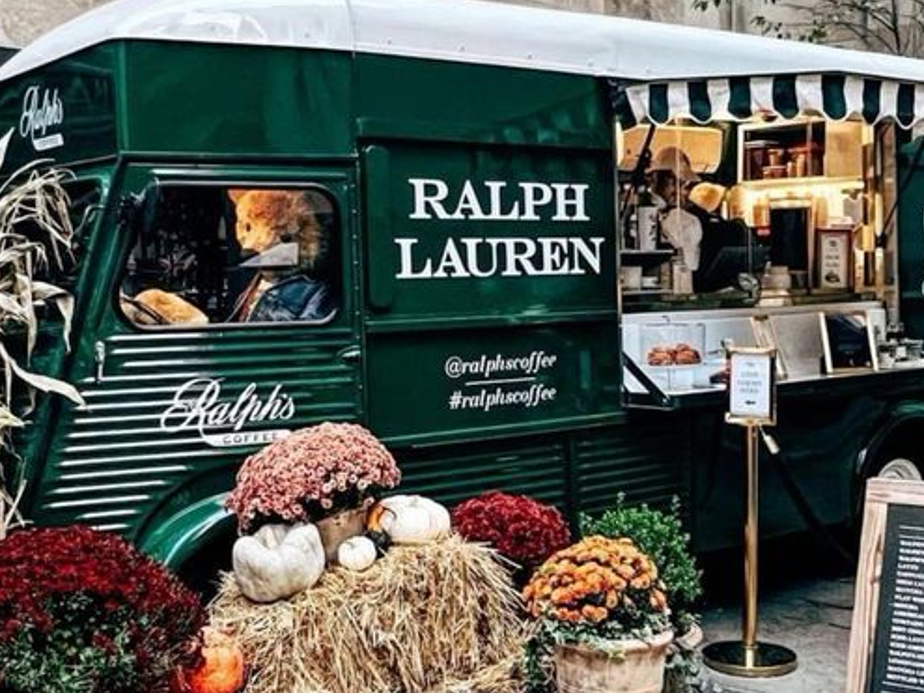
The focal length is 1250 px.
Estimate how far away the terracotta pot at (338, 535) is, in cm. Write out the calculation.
Edge pixels: (316, 528), (372, 503)
Physical size ≈ 25.1 cm
Size in pixels = √((372 - 316)² + (528 - 503)²) = 61 px
Distance from the camera = focal length × physical size / size in pixels = 1250 × 25.1 / 61 = 514.3 cm
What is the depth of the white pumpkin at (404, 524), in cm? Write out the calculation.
Edge pixels: (367, 522), (450, 518)
Physical size ≈ 35.4 cm
Size in pixels = √((450 - 367)² + (522 - 518)²) = 83 px
Distance from the camera = focal length × physical size / size in pixels = 1250 × 35.4 / 83 = 533.1 cm
